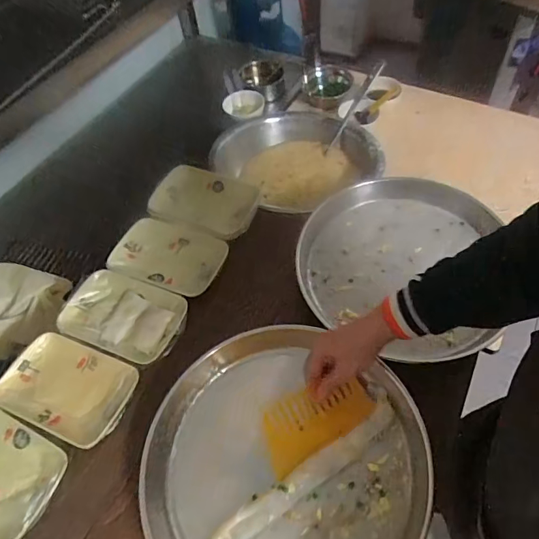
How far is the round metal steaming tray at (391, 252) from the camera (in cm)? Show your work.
Edge pixels: (304, 224), (503, 224)
True size ≈ 32.6 cm
Size in pixels = 503 − 304 = 199 px
Focal length ≈ 420 px
Depth = focal length × true size / size in pixels = 420 × 32.6 / 199 = 68.8 cm
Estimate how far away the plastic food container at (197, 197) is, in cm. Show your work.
Edge pixels: (156, 185), (253, 217)
True size ≈ 18.8 cm
Size in pixels = √((253 − 156)² + (217 − 185)²) = 102 px
Depth = focal length × true size / size in pixels = 420 × 18.8 / 102 = 77.4 cm
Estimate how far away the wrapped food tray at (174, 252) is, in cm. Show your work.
Edge pixels: (121, 237), (219, 272)
True size ≈ 17.8 cm
Size in pixels = √((219 − 121)² + (272 − 237)²) = 104 px
Depth = focal length × true size / size in pixels = 420 × 17.8 / 104 = 71.9 cm
